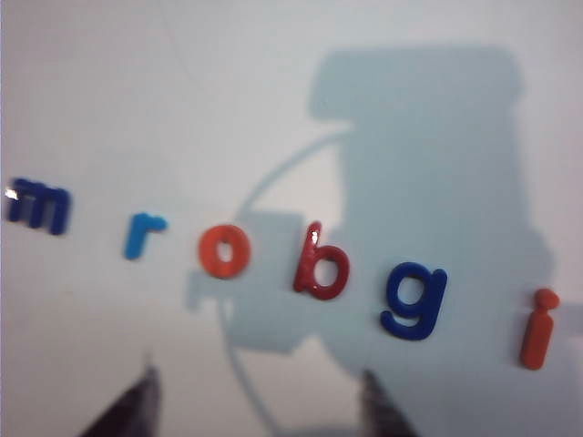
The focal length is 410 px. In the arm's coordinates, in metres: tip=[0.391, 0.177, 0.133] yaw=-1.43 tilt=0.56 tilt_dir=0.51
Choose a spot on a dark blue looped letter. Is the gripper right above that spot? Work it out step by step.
Dark blue looped letter: pixel (425, 309)
Going straight down, the gripper lands at: (324, 294)
Gap right in the picture ≈ 0.043 m
Gap up in the picture ≈ -0.003 m
Picture right, in the arm's axes = (cos(yaw), sin(yaw)) = (cos(-1.43), sin(-1.43)) = (0.140, -0.990)
Picture up, in the arm's axes = (-sin(yaw), cos(yaw)) = (0.990, 0.140)
Move = gap right * picture right + gap up * picture up = 0.043 * (0.140, -0.990) + (-0.003) * (0.990, 0.140) = (0.003, -0.043) m
Target = tip + move = (0.391, 0.177) + (0.003, -0.043) = (0.394, 0.134) m
Length of the move = sqrt(0.003^2 + (-0.043)^2) = 0.043 m
Lined up (within 0.02 m)? 0.043 >= 0.02, so no
